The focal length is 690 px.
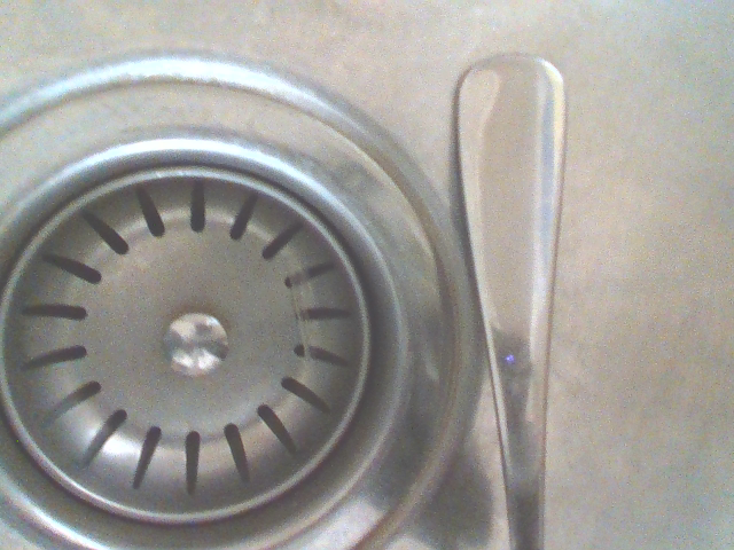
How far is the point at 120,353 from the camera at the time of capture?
175 mm

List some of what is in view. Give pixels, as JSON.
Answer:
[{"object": "slotted drain strainer", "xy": [189, 344]}]

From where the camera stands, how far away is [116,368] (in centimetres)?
17.5

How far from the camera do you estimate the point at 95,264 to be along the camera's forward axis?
0.567 feet

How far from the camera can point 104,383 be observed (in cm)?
17.6

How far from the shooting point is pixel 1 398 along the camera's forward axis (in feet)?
0.538

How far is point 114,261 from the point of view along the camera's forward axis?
6.82 inches
